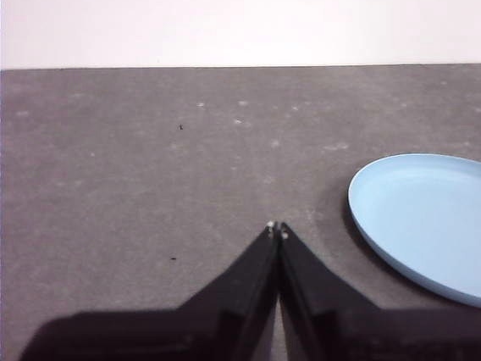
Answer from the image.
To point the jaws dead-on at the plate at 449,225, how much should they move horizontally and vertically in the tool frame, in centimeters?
Shift 15.5 cm to the right and 10.8 cm down.

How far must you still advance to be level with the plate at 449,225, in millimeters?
Around 191 mm forward.

